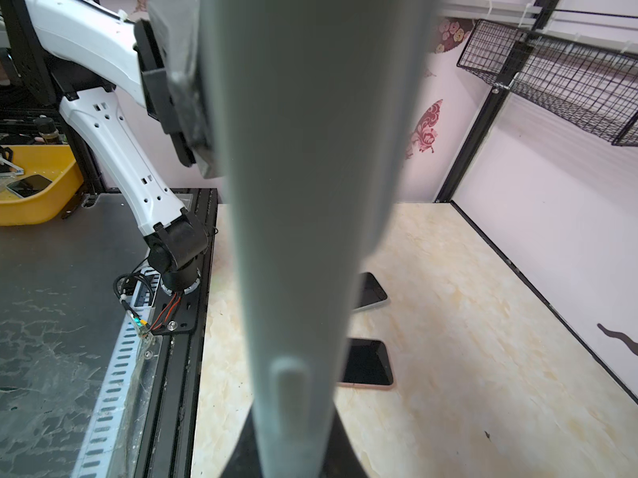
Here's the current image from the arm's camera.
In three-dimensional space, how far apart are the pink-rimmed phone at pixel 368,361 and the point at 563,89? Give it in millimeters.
664 mm
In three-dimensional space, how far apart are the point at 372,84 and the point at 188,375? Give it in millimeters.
465 mm
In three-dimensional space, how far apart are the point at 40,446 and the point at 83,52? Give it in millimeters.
431 mm
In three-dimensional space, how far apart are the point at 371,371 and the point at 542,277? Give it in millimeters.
507 mm
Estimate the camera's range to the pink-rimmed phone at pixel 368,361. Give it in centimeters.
45.4 cm
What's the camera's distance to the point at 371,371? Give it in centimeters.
44.2 cm
